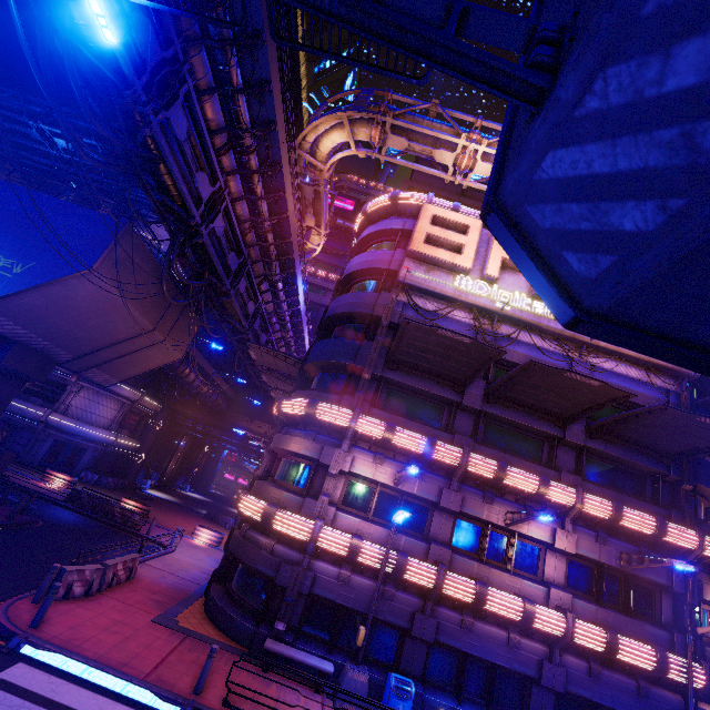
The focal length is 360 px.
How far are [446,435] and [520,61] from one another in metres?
14.7

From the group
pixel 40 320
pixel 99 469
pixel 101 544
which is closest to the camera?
pixel 40 320

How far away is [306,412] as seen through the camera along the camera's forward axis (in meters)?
16.0

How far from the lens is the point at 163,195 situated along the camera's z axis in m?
13.8

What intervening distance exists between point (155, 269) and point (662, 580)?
2728cm

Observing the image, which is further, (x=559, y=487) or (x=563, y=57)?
(x=559, y=487)

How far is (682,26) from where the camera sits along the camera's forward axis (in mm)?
1403

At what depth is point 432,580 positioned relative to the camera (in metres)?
13.4

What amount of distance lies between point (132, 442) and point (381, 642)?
114 feet

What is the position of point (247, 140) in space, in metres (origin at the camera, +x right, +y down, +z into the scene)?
(-4.54, -9.11, 15.06)

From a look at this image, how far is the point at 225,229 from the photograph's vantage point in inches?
711

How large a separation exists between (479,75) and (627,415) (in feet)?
55.7

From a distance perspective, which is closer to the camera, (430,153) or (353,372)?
(353,372)

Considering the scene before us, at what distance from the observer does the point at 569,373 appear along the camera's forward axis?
1319cm

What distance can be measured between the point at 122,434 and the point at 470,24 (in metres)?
44.2

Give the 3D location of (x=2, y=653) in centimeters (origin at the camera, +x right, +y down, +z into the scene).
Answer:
(-864, 734, 871)

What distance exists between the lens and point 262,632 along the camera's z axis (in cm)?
1288

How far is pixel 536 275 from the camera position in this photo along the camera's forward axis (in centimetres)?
247

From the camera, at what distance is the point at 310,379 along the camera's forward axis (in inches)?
789

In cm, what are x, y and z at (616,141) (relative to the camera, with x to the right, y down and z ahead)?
(130, -107, 177)

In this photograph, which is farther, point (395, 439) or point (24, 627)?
point (395, 439)

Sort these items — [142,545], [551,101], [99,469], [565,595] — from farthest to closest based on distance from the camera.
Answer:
[99,469], [142,545], [565,595], [551,101]

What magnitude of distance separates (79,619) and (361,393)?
39.9 ft
